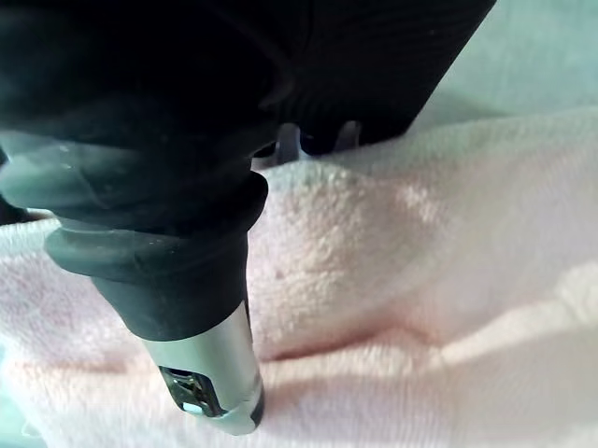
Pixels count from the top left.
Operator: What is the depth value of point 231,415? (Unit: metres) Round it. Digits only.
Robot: 0.09
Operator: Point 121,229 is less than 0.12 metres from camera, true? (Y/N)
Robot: Y
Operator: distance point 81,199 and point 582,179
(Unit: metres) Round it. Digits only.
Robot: 0.15
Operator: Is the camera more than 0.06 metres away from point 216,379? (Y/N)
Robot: Y
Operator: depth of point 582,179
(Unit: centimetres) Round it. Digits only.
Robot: 10
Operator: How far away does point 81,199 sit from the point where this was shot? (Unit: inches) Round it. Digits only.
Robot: 2
